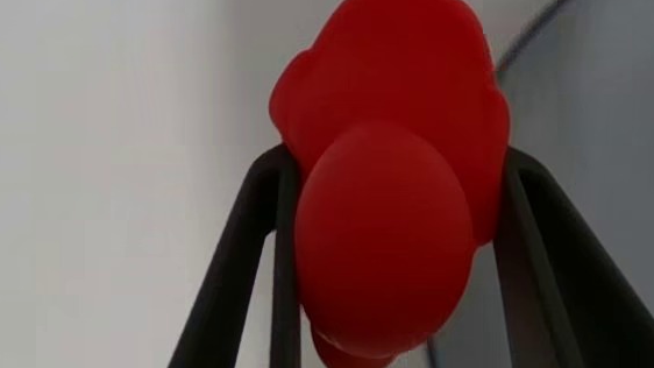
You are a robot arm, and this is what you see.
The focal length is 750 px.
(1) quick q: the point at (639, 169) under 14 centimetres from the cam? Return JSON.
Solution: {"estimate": false}
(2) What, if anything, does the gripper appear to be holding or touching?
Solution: The gripper appears to be holding a red object that resembles a rubber duck.
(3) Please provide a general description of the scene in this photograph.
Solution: A smooth, rounded red object resembling a rubber duck is seen at close range between two black gripper fingers. The background consists of plain, pale white and grey areas, with a dark curved line partly visible behind the object.
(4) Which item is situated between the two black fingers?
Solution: A smooth, rounded red object
